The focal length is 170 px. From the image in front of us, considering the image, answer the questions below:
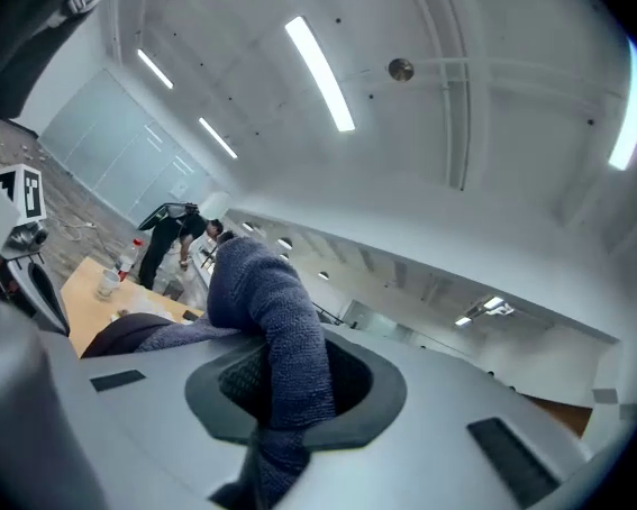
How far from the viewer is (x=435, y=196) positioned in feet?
7.15

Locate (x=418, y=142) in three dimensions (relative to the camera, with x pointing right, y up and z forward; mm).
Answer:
(1397, 1485, 1878)

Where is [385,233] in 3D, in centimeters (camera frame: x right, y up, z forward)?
(94.6, 29.6, 231.5)

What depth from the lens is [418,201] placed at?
227.8cm

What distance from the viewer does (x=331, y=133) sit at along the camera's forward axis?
243.1cm

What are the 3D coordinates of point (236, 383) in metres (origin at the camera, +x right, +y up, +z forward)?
(-0.035, -0.060, 0.063)

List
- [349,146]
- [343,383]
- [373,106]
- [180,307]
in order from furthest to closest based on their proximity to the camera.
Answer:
[349,146] → [373,106] → [180,307] → [343,383]

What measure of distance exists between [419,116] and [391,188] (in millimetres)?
1161

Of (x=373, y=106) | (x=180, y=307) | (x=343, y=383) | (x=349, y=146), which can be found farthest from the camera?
(x=349, y=146)

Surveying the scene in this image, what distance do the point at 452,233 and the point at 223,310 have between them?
253.2 centimetres

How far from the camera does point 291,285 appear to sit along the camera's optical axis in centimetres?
9.1

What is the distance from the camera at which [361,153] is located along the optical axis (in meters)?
2.52

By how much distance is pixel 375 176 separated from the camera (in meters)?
2.78

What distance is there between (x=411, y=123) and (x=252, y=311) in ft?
8.76

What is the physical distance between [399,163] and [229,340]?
295.9 centimetres

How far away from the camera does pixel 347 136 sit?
2369mm

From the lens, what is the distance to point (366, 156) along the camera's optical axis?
252.3 cm

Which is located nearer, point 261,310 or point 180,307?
point 261,310

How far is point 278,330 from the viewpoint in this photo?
0.261 ft

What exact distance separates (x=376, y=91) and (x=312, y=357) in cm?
266.7

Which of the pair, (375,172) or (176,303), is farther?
(375,172)

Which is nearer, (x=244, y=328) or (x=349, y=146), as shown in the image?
(x=244, y=328)

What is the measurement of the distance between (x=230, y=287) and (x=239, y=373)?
4.7 centimetres
